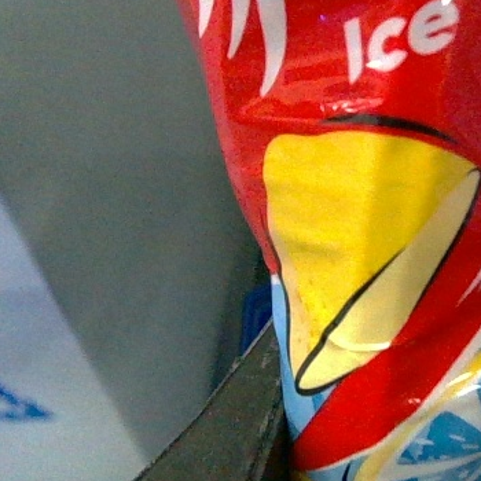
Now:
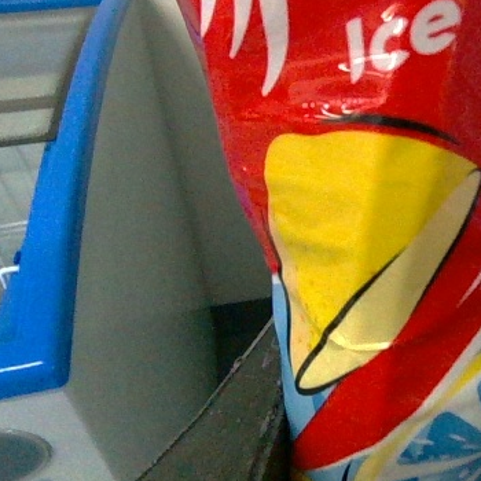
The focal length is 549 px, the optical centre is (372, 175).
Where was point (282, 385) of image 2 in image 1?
on the gripper
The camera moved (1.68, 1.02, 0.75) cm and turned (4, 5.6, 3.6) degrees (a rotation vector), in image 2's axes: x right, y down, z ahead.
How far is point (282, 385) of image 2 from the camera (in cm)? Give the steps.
Match in image 1: it moves with the camera, so can't triangulate
Estimated depth ≈ 7.0 cm
